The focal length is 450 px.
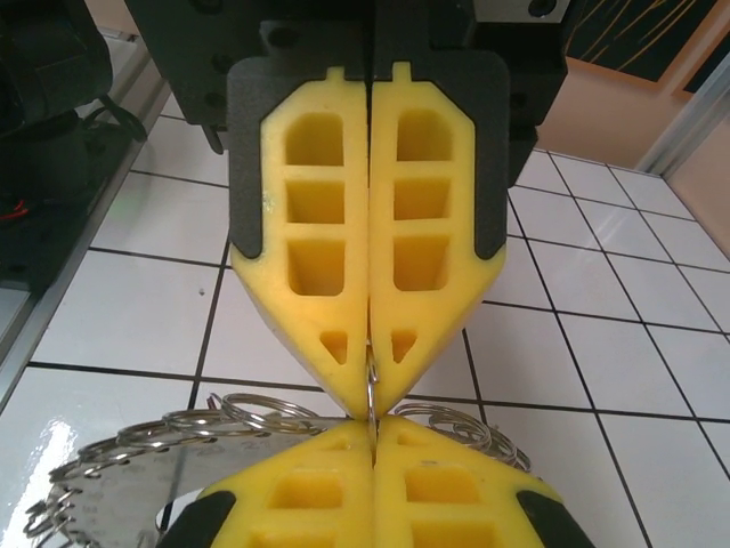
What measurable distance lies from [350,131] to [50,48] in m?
0.281

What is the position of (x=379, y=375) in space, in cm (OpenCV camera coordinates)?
(0.3, 1.7, 8.2)

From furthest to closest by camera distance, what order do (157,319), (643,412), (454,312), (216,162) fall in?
(216,162)
(643,412)
(157,319)
(454,312)

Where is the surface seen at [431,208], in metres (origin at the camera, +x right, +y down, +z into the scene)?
(0.013, -0.014, 0.090)

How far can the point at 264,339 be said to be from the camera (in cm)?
32.1

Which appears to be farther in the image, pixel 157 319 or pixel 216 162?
pixel 216 162

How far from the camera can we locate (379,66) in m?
0.085

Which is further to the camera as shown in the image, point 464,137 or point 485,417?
point 485,417

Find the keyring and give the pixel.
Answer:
[372, 397]

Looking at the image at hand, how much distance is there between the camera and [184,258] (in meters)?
0.352

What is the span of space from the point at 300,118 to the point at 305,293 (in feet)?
0.117

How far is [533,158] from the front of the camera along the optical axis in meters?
0.618

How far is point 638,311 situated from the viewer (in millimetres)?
452

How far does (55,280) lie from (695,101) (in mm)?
822

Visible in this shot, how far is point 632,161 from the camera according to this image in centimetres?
73.3

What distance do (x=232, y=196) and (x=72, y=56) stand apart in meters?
0.277

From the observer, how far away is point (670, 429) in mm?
360

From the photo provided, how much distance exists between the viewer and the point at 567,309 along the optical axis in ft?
1.398
